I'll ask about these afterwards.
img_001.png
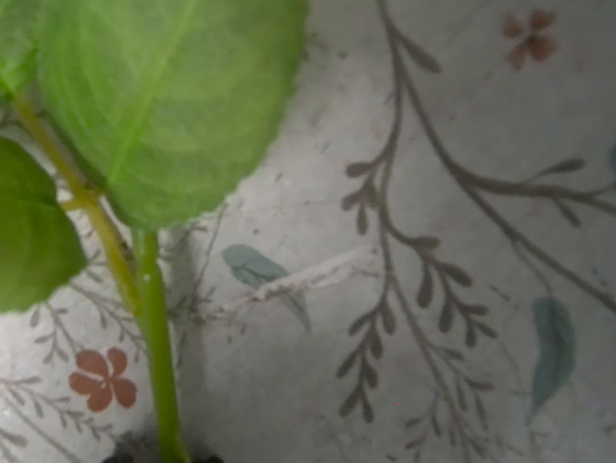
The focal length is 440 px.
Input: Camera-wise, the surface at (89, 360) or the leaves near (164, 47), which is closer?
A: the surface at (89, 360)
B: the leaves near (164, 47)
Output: B
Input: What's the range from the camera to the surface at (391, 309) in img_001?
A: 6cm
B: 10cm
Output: B
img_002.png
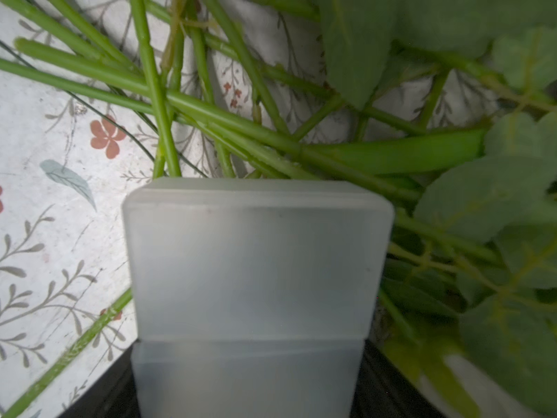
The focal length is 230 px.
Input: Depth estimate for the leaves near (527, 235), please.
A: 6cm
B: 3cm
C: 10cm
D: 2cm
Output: C
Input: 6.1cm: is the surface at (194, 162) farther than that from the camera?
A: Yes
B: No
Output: A
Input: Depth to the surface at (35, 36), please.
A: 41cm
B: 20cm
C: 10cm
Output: C
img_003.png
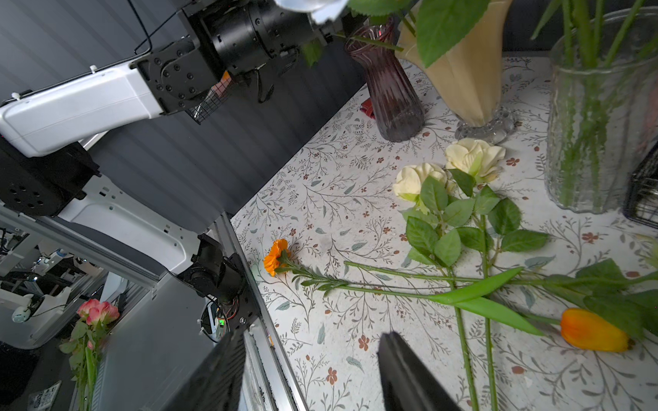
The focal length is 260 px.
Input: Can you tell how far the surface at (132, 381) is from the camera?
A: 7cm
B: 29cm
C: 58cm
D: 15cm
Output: C
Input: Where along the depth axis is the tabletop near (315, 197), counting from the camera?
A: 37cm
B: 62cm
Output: B
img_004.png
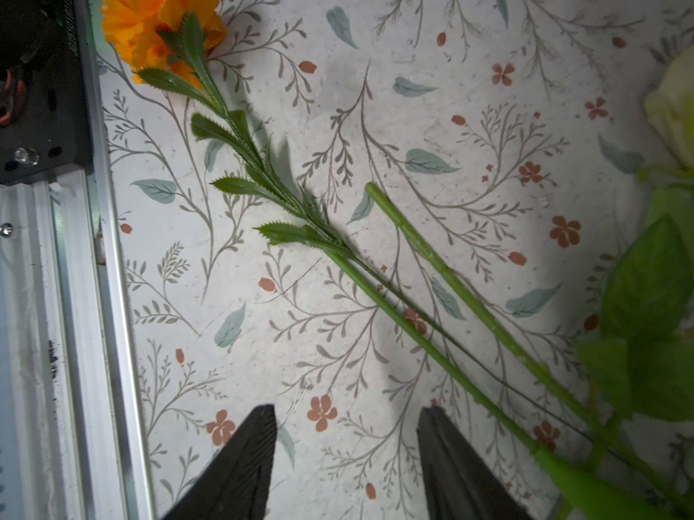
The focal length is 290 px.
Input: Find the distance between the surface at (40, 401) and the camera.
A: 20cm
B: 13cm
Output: A
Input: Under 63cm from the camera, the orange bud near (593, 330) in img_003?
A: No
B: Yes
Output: B
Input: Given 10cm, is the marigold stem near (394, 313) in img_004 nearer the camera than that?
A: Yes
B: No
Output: B
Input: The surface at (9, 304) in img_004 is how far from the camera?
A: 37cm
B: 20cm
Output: B
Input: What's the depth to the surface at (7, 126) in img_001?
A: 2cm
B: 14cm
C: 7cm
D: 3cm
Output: C
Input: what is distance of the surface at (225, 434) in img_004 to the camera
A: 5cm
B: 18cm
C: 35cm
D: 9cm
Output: B
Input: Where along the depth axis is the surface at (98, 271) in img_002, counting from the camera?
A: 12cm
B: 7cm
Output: A
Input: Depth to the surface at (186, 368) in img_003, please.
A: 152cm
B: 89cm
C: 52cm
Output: C
